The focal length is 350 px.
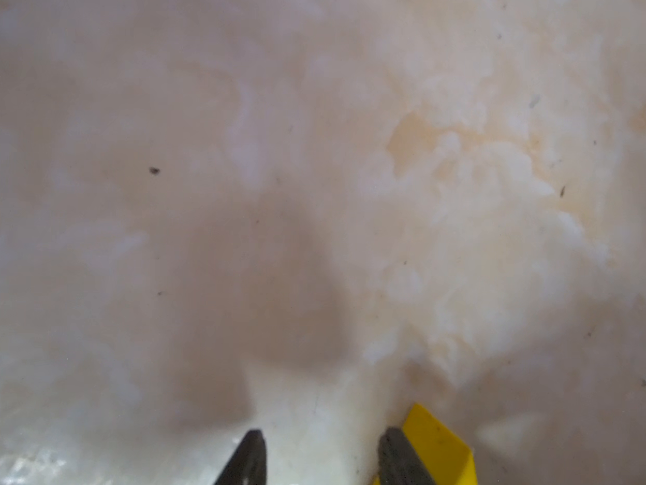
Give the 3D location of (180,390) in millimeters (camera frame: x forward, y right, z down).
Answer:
(98, -40, 39)

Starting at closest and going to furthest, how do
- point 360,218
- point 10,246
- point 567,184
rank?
point 10,246 → point 360,218 → point 567,184

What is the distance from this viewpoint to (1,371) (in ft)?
0.276

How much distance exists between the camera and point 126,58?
8.9cm

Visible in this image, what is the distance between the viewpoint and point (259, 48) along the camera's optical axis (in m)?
0.100

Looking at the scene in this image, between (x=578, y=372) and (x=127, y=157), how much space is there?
18.4 centimetres

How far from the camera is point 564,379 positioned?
14.6cm

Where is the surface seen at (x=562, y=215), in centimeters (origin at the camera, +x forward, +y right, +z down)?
(14.0, 9.5, -1.0)

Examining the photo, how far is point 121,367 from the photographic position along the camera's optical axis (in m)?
0.093

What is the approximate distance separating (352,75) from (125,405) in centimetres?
11.1

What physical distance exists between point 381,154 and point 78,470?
0.394ft

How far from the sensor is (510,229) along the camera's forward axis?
0.433ft

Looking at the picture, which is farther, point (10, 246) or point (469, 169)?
point (469, 169)

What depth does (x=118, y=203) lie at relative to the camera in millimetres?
90

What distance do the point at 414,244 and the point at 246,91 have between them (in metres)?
0.069

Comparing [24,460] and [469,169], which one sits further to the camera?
[469,169]

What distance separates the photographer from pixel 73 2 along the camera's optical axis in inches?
3.36

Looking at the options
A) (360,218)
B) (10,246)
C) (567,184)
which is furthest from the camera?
(567,184)

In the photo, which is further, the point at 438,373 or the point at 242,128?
the point at 438,373

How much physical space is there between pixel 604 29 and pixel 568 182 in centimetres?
5.9

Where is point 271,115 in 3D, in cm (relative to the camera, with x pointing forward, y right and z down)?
(10.2, -1.5, -3.4)

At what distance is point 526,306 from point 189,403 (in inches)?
4.93

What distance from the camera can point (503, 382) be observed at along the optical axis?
135 millimetres
